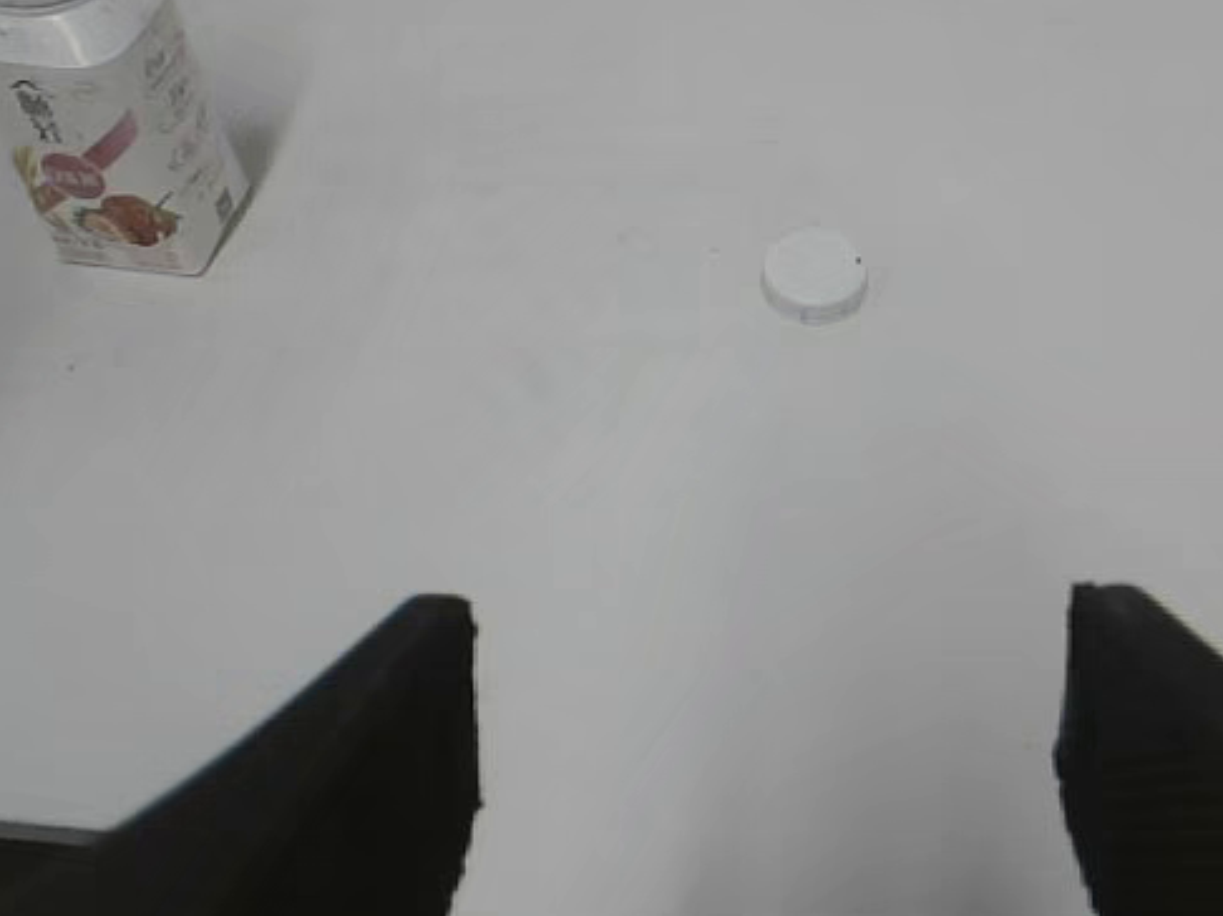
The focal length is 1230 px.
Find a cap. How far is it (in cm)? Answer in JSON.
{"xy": [814, 275], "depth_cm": 46.3}
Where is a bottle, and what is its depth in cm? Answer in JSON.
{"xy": [99, 101], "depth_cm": 40.1}
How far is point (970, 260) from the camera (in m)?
0.480
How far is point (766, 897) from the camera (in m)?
0.331
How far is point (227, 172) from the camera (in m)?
0.462
